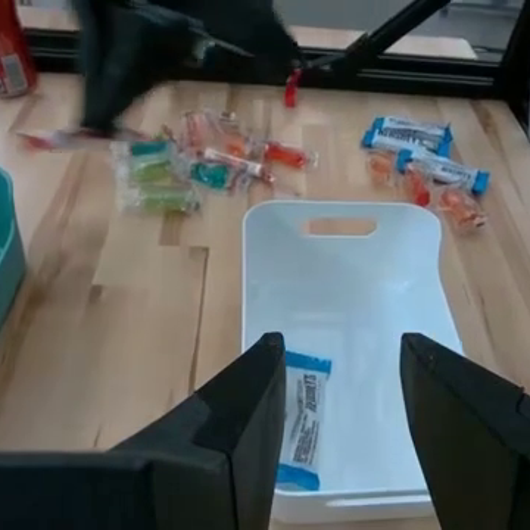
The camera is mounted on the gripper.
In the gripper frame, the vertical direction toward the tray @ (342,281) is down.
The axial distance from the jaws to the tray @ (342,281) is 26 centimeters.
